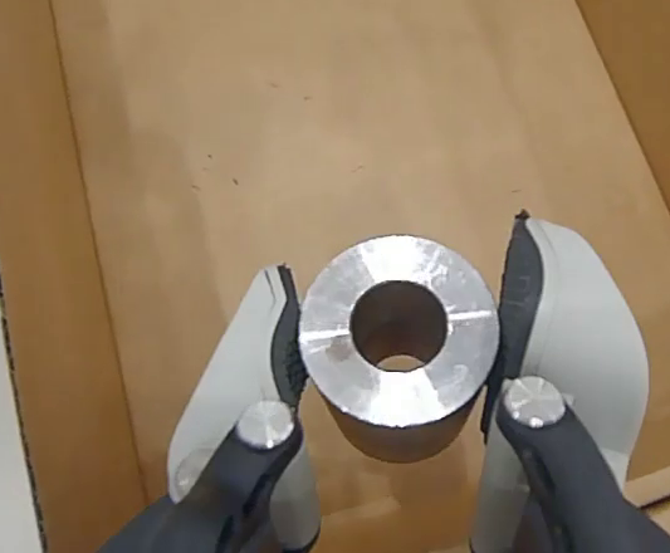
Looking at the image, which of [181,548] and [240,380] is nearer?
[181,548]

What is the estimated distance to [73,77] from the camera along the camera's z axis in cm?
22.7

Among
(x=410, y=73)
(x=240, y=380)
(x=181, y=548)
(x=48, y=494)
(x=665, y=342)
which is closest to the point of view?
(x=181, y=548)

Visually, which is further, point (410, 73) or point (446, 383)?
point (410, 73)

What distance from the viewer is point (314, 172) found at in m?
0.215

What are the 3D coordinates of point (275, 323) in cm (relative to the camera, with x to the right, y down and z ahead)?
(-1.1, 0.8, 11.0)

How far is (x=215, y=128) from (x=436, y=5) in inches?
3.86

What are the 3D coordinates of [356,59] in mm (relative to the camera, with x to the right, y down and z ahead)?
(7, -81, 225)

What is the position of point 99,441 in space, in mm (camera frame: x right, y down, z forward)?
(-62, 44, 167)

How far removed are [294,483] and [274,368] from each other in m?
0.021

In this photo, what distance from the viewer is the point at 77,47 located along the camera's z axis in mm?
230

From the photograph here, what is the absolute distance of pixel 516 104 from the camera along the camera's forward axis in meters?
0.218

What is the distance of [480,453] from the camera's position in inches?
7.45

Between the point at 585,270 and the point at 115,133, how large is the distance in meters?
0.177

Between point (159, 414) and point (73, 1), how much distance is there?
157mm

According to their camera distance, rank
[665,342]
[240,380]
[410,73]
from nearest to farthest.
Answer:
1. [240,380]
2. [665,342]
3. [410,73]

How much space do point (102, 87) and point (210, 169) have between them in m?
0.051

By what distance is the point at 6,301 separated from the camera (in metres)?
0.138

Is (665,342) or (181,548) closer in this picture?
(181,548)

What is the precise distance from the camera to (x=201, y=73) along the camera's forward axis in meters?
0.226

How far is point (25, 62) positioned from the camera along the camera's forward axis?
0.629ft

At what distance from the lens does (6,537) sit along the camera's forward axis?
10.9 cm

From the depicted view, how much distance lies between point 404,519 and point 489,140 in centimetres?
13.4
